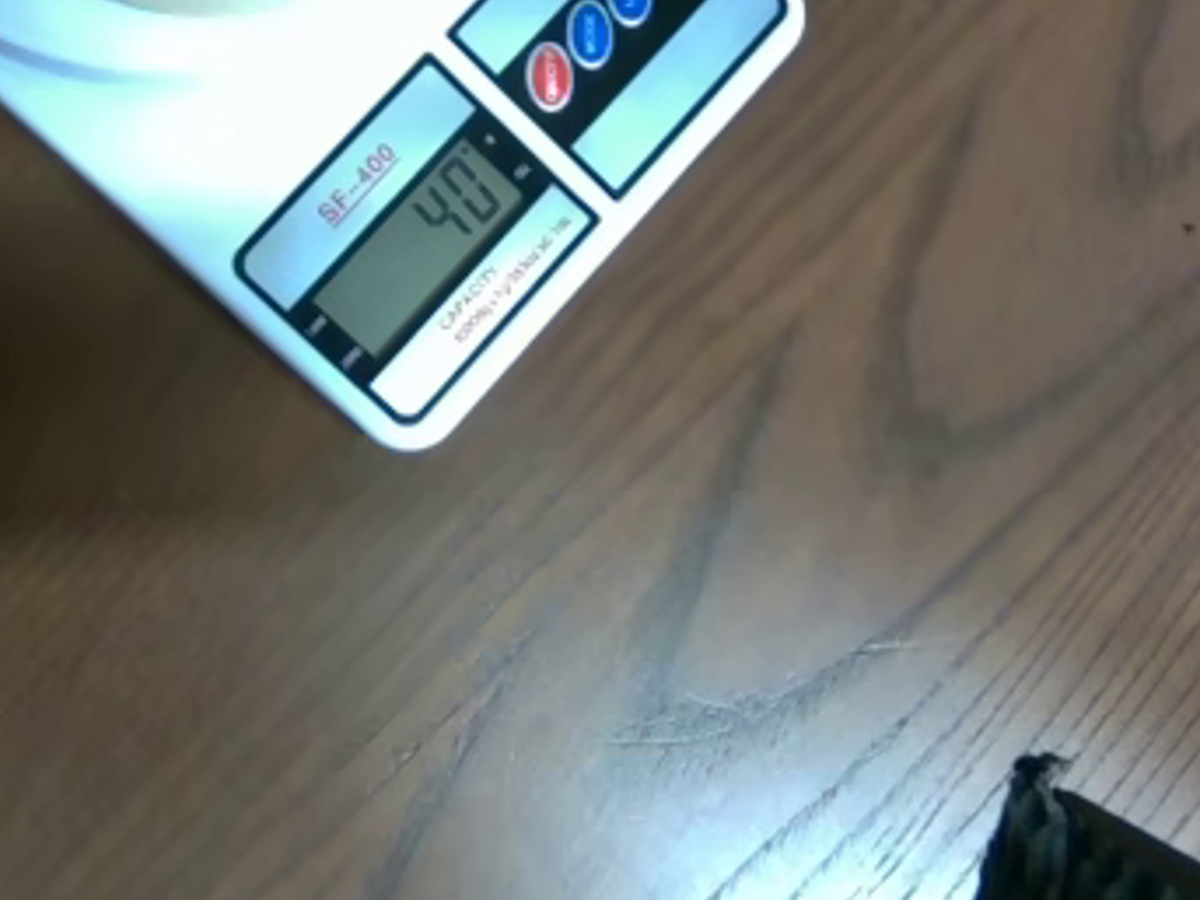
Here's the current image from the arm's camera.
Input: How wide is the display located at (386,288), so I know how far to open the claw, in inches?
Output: Somewhere near 0.8 inches.
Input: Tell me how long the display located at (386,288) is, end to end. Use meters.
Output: It's 0.052 meters long.
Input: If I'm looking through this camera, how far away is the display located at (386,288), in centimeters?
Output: 25.9 centimeters.
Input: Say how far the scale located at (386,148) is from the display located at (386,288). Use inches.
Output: 1.3 inches or so.
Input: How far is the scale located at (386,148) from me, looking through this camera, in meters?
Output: Close to 0.260 meters.
